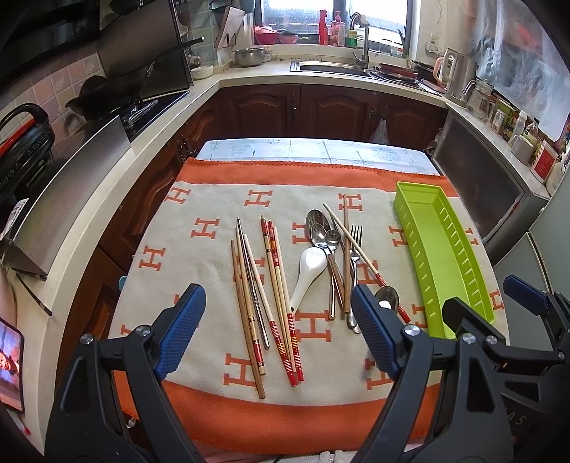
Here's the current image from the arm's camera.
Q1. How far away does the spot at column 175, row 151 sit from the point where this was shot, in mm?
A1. Its depth is about 530 mm.

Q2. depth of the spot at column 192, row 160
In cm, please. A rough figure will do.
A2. The depth is 46 cm.

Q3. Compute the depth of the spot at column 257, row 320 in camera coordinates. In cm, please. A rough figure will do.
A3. 25 cm.

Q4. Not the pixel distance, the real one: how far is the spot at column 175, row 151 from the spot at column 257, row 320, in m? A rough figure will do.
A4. roughly 0.49 m

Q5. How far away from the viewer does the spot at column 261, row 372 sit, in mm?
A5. That's 210 mm.

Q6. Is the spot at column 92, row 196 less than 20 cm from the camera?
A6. no

